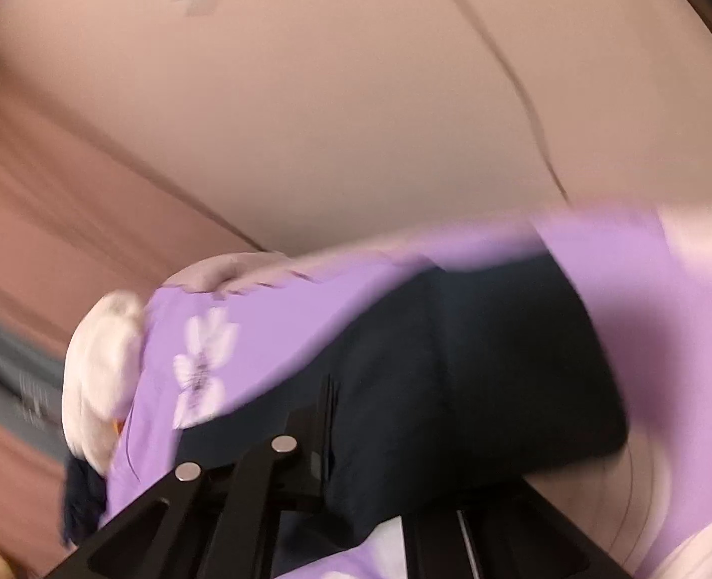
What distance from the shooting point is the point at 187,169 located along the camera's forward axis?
1.033 metres

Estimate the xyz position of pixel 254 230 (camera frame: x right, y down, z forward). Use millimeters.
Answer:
(-446, -266, 1308)

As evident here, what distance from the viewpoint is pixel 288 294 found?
0.364 m

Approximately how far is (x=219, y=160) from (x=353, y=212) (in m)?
0.494

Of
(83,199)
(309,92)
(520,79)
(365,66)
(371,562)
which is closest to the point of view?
(371,562)

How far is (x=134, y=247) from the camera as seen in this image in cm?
109.5

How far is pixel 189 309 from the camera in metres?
0.587

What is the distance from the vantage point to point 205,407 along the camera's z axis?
393 millimetres

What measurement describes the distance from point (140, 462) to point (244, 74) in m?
0.903

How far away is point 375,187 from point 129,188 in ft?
3.607

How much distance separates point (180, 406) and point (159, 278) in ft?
3.059

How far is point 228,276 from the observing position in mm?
614

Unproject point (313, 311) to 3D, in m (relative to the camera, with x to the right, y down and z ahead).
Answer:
(-0.042, 0.022, 0.310)

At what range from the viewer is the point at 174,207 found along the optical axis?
3.930 feet

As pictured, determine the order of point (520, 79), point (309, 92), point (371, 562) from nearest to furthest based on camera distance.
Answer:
point (371, 562) < point (520, 79) < point (309, 92)

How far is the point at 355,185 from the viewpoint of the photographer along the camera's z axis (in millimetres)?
800

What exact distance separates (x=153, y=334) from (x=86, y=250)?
2.678 ft

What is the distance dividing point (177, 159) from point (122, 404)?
910mm

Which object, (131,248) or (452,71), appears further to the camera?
(131,248)

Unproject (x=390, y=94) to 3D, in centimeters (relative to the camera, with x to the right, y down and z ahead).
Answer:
(6.9, -36.8, 50.1)

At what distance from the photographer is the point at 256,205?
1.098 meters

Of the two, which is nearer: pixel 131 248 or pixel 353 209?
pixel 353 209

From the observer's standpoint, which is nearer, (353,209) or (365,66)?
(365,66)
